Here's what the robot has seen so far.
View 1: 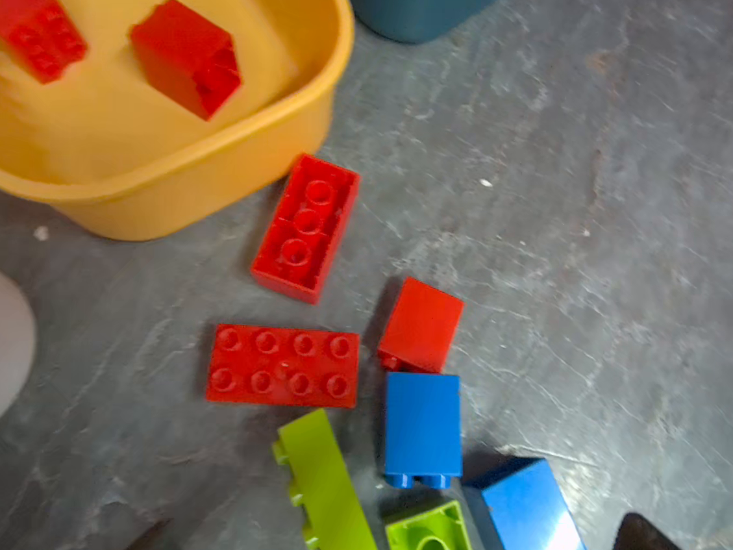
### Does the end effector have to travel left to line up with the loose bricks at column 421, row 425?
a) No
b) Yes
a

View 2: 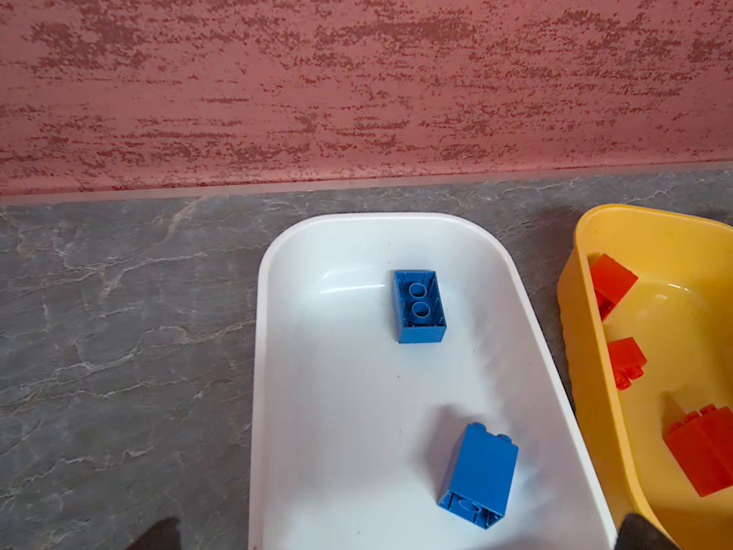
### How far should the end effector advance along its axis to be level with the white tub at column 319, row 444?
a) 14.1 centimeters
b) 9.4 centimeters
a

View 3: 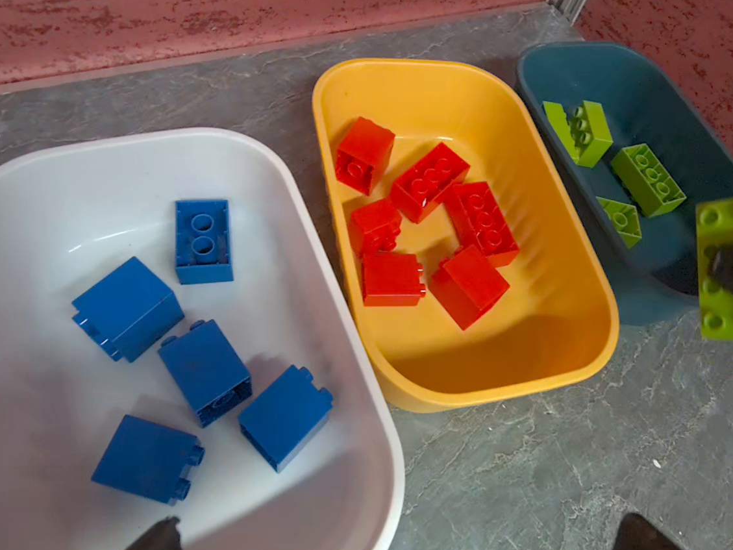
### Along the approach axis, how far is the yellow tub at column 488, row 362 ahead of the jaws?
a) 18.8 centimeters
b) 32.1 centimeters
a

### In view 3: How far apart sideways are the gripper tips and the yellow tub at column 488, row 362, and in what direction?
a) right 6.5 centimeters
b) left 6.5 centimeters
a

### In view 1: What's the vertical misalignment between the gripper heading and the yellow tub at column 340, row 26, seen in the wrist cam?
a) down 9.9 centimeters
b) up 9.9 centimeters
b

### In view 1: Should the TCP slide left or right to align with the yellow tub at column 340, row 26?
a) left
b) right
a

